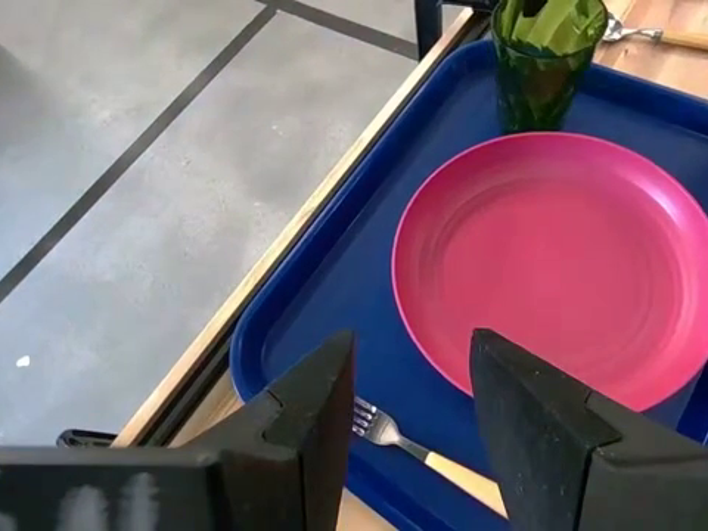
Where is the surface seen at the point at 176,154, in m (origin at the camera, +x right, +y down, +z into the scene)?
(-0.635, -0.399, 1.740)

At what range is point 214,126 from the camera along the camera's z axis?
176.1cm

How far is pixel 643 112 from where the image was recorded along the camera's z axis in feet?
1.488

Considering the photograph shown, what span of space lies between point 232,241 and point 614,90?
1246mm

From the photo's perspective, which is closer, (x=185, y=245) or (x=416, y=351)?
(x=416, y=351)

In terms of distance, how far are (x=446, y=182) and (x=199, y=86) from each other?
1705 mm

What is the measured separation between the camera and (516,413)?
0.259 ft

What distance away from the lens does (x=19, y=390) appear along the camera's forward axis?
1.465 metres

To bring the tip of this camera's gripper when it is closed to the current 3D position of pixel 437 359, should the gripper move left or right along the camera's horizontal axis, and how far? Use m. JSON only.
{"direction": "right", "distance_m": 0.049}

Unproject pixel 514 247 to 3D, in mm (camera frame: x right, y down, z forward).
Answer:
(140, -16, 412)

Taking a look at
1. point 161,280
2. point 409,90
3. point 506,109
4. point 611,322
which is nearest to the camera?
point 611,322

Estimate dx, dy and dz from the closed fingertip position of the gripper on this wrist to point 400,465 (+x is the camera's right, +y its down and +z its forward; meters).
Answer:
(0.021, 0.133, 0.253)

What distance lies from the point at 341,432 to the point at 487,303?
1.082ft

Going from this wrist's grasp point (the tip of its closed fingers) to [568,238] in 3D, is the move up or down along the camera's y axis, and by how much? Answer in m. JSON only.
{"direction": "up", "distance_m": 0.044}

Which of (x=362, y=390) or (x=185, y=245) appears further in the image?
(x=185, y=245)

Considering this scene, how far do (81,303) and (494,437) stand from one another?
5.630ft

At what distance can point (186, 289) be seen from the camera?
4.882 ft

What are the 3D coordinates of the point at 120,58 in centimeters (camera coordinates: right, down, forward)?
(-98.4, -87.4, 205.2)

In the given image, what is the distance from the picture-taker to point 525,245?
0.411 meters

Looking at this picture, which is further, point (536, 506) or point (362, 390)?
point (362, 390)

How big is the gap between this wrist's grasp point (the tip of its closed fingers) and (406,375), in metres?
0.294

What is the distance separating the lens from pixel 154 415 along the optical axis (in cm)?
40.8

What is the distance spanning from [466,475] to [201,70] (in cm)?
194.4

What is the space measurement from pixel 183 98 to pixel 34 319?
943mm

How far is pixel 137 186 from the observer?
67.45 inches

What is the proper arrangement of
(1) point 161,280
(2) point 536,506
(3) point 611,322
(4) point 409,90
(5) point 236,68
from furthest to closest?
(5) point 236,68 → (1) point 161,280 → (4) point 409,90 → (3) point 611,322 → (2) point 536,506

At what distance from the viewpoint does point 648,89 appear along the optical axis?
0.441m
